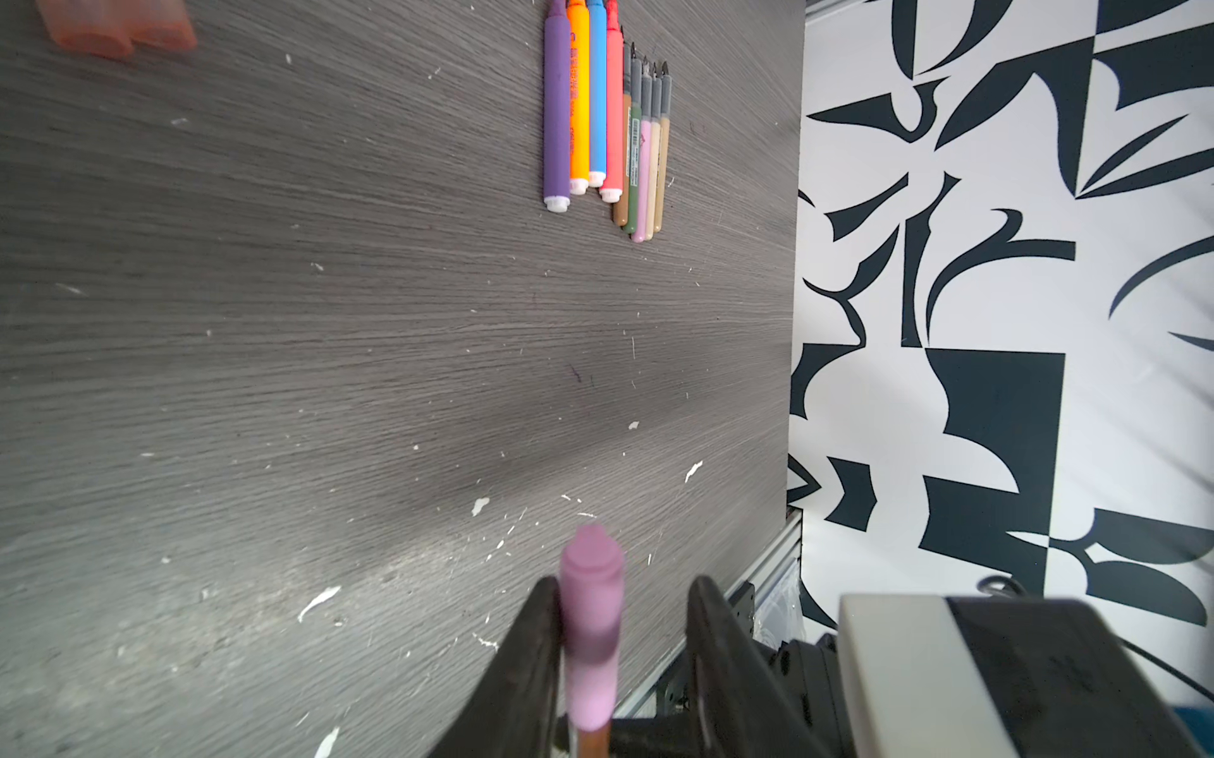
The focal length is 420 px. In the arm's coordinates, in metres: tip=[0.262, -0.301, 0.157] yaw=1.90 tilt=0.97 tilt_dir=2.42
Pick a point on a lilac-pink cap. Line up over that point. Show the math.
Lilac-pink cap: pixel (592, 591)
Going straight down, the gripper lands at: (356, 478)
Offset right in the image: about -0.017 m (as if seen from straight overhead; perspective puts the point's pixel right of the landing spot)
Offset up in the image: about 0.013 m (as if seen from straight overhead; perspective puts the point's pixel below the landing spot)
Image right, in the arm's axes = (cos(yaw), sin(yaw)) = (cos(1.90), sin(1.90)) = (-0.323, 0.946)
Image up, in the arm's axes = (-sin(yaw), cos(yaw)) = (-0.946, -0.323)
Move = offset right * image right + offset up * image up = -0.017 * (-0.323, 0.946) + 0.013 * (-0.946, -0.323) = (-0.007, -0.020) m
Goal = tip + move = (0.262, -0.301) + (-0.007, -0.020) = (0.255, -0.321) m
Length of the move = sqrt((-0.007)^2 + (-0.020)^2) = 0.021 m
Lined up before the move (within 0.02 m)? 0.021 >= 0.02, so no
